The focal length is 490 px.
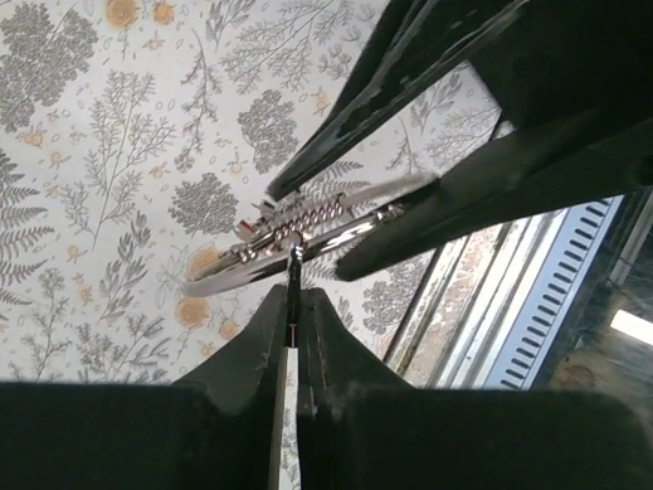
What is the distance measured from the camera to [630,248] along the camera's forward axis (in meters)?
0.462

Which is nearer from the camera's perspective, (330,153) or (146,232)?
(330,153)

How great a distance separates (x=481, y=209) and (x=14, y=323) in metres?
0.471

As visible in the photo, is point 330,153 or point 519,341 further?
point 519,341

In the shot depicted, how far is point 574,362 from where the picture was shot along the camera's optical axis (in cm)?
46.6

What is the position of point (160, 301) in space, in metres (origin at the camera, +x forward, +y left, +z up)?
(0.448, 0.154, -0.053)

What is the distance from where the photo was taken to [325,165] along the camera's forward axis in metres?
0.127

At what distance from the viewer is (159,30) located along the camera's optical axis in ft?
1.426

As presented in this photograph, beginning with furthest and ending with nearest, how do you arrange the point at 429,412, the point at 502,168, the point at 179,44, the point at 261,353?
the point at 179,44 → the point at 502,168 → the point at 261,353 → the point at 429,412

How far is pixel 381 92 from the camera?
0.114 m

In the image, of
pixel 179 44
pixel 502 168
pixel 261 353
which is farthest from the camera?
pixel 179 44

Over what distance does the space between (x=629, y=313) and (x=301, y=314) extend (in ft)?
1.491

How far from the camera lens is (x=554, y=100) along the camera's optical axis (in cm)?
13.9

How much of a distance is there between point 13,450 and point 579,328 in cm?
50.7

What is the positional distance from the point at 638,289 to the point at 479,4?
1.489 ft

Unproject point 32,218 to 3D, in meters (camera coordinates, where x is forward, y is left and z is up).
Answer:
(0.439, 0.274, 0.024)

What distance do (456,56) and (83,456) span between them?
10.5 centimetres

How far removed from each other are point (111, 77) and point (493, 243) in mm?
384

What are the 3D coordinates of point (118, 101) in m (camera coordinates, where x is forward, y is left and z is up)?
(0.437, 0.191, 0.132)

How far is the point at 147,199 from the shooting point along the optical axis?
0.443 meters

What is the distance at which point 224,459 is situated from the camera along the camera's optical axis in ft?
0.151

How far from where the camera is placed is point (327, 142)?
0.122 m

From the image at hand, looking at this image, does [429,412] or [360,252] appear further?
[360,252]
